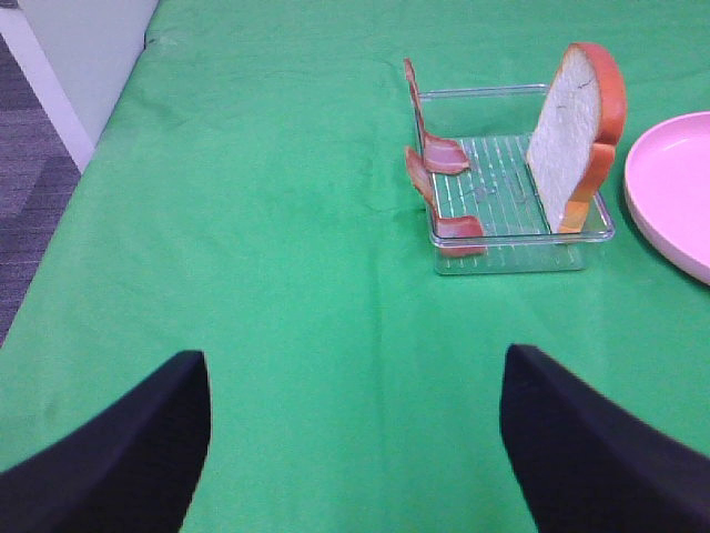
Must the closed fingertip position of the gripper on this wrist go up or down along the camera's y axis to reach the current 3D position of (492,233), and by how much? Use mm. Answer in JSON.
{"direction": "up", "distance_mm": 39}

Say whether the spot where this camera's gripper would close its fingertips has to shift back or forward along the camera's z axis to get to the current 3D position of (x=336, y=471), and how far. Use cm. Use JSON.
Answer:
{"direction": "forward", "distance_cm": 22.6}

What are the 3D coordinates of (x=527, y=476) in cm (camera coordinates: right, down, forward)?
(3.4, 4.6, 10.7)

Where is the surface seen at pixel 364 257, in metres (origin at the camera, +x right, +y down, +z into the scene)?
(0.010, 0.013, 0.459)

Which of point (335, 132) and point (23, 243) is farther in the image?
point (23, 243)

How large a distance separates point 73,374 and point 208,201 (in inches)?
7.34

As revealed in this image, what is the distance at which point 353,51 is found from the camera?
669 millimetres

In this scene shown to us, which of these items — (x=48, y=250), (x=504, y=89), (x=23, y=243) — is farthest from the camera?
(x=23, y=243)

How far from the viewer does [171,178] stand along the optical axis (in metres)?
0.53

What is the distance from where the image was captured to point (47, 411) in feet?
1.25

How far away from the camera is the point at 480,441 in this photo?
1.165 ft

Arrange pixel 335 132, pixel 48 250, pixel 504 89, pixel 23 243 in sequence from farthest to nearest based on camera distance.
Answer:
pixel 23 243
pixel 335 132
pixel 504 89
pixel 48 250

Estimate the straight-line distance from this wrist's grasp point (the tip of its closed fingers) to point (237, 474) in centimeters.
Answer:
26.5

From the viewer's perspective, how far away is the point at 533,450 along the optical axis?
10.4cm

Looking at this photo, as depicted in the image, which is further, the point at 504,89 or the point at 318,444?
the point at 504,89

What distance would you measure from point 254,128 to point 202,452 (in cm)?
49.8

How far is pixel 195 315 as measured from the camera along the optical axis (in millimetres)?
428

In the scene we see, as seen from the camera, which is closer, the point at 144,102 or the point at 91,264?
the point at 91,264

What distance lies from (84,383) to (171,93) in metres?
0.36

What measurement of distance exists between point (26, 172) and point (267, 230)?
44.30 inches

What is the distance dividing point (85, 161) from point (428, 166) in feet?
1.18

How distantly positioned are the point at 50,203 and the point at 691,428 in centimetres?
130.2

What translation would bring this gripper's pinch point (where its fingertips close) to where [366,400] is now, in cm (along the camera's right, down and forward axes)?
(0.9, 7.7, 25.5)

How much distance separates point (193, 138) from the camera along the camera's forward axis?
574 millimetres

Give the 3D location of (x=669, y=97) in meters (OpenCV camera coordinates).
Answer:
(0.331, -0.152, 0.579)

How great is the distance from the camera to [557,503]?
0.311 ft

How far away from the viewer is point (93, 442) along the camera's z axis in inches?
3.18
